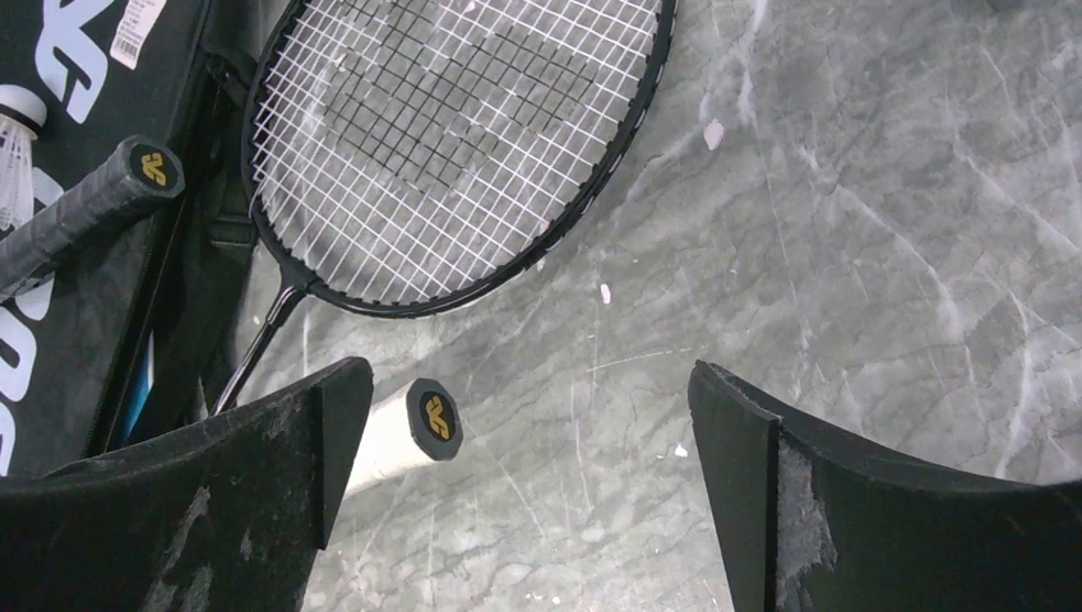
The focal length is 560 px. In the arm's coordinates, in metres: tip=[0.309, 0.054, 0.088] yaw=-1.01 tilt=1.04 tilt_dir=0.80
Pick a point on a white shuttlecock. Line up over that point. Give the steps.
White shuttlecock: pixel (21, 194)
Spot straight below the gripper: (611, 372)
Offset right in the image ≈ -0.352 m
Offset up in the image ≈ 0.105 m
Image right, in the arm's axes = (cos(yaw), sin(yaw)) = (cos(-1.01), sin(-1.01)) = (0.532, -0.847)
Image up, in the arm's axes = (-sin(yaw), cos(yaw)) = (0.847, 0.532)
Move = offset right × image right + offset up × image up = -0.352 × (0.532, -0.847) + 0.105 × (0.847, 0.532) = (-0.098, 0.354) m
New position = tip + move = (0.309, 0.054) + (-0.098, 0.354) = (0.211, 0.408) m
Length of the move = √((-0.098)² + 0.354²) = 0.367 m
Already lined up (within 0.02 m)? 0.367 ≥ 0.02, so no
